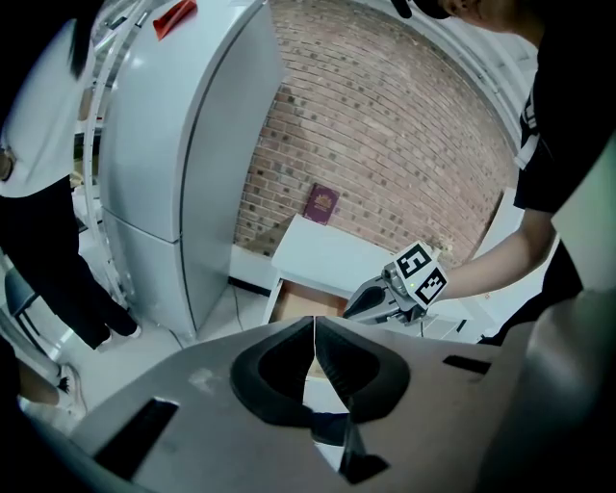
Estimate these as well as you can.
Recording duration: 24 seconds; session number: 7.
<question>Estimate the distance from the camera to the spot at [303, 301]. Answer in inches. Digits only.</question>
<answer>23.8</answer>
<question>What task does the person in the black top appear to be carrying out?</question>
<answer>The person appears to be using a hand-held gripper at an open drawer.</answer>
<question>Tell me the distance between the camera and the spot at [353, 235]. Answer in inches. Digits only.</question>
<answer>39.3</answer>
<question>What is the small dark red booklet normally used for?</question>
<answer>Identification during international travel.</answer>
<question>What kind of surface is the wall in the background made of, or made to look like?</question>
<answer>The wall has a brick surface in tan and brown tones.</answer>
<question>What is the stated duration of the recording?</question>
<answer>24 seconds.</answer>
